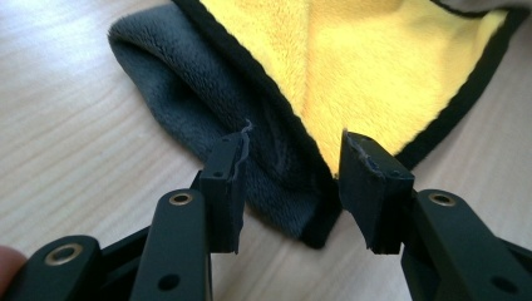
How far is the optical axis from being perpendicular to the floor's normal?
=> 60 degrees
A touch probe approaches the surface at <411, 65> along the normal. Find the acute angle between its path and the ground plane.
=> 89 degrees
